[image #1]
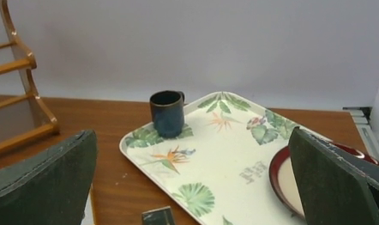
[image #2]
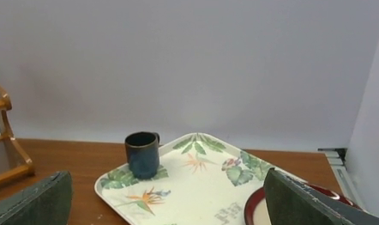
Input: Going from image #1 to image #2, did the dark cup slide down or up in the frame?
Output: Down.
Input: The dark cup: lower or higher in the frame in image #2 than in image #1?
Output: Lower.
